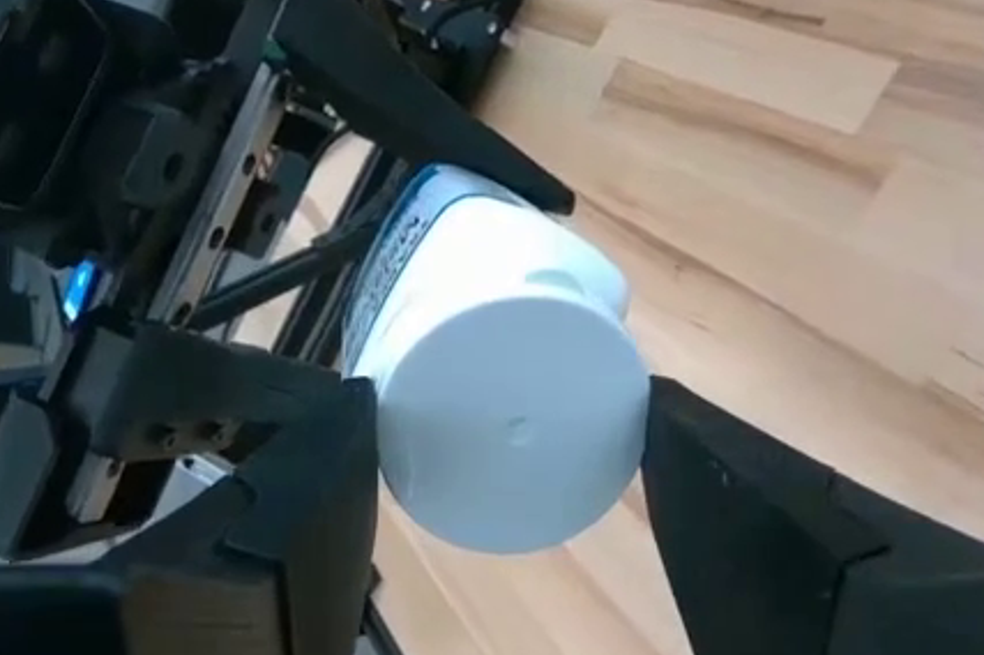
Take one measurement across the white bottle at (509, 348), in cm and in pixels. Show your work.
Actual size ~ 5.1 cm
Edge pixels: (406, 510), (580, 238)
Size in the image = sqrt((580 - 406)**2 + (510 - 238)**2) = 323 px
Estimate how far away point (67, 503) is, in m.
0.16
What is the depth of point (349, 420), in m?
0.09
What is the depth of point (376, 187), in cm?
66.7
